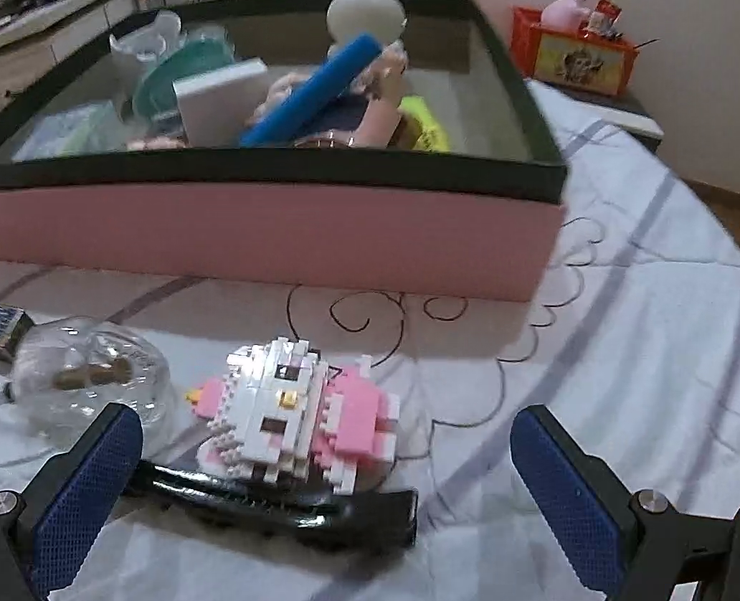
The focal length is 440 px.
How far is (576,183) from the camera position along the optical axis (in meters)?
0.20

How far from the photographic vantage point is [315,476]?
0.339 feet

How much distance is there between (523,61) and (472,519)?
1168 millimetres

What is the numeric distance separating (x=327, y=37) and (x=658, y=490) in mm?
327

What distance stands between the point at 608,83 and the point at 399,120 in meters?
1.12

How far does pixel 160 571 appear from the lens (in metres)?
0.10

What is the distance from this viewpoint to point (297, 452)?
0.333ft

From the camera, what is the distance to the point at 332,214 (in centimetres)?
13.5

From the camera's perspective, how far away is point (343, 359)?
0.465 ft

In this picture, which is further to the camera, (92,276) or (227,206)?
(92,276)

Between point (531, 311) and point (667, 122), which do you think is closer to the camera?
point (531, 311)

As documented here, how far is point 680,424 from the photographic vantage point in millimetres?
122

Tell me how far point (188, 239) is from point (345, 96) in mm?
83

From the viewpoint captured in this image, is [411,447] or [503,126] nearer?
[411,447]

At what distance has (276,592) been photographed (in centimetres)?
9.5

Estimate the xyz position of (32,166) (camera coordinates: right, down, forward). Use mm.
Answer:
(-126, -51, 126)

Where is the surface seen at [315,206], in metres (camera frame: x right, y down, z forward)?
(-0.016, -0.029, 0.133)

